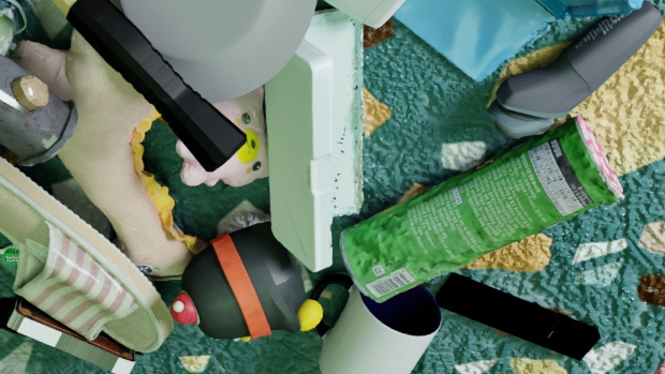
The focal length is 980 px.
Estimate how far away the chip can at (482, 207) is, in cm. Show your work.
Edges: (351, 277), (604, 155)
Actual size across the line of sight ≈ 23.0 cm
Size in pixels = √((604 − 351)² + (277 − 155)²) = 281 px
Distance = focal length × actual size ÷ size in pixels = 980 × 23.0 ÷ 281 = 80.2 cm
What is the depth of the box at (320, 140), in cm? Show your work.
Edges: (318, 12), (317, 271)
Actual size across the line of sight ≈ 20.6 cm
Size in pixels = √((318 − 317)² + (271 − 12)²) = 259 px
Distance = focal length × actual size ÷ size in pixels = 980 × 20.6 ÷ 259 = 77.9 cm
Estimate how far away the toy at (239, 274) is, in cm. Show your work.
Edges: (174, 298), (308, 298)
Actual size across the line of sight ≈ 11.6 cm
Size in pixels = 308 − 174 = 134 px
Distance = focal length × actual size ÷ size in pixels = 980 × 11.6 ÷ 134 = 84.8 cm
